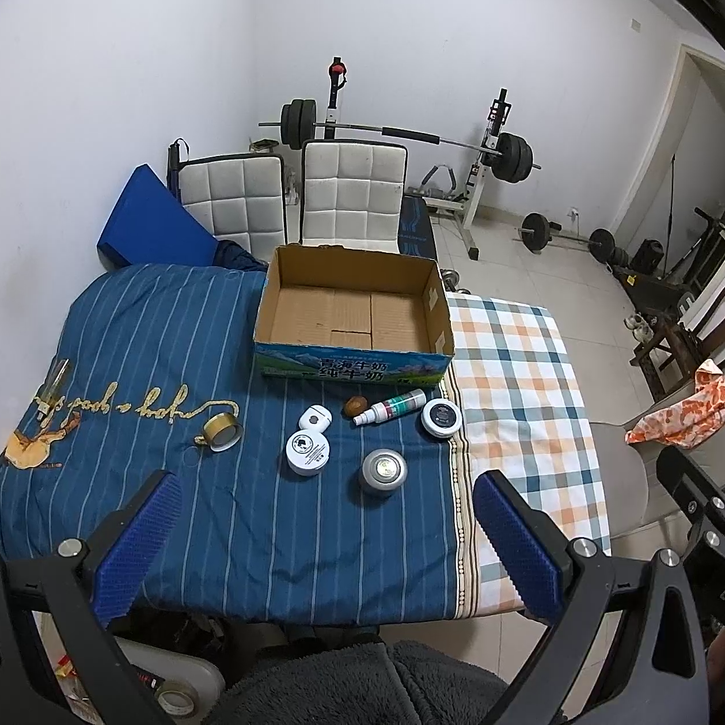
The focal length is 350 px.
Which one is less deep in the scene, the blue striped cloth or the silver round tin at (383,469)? silver round tin
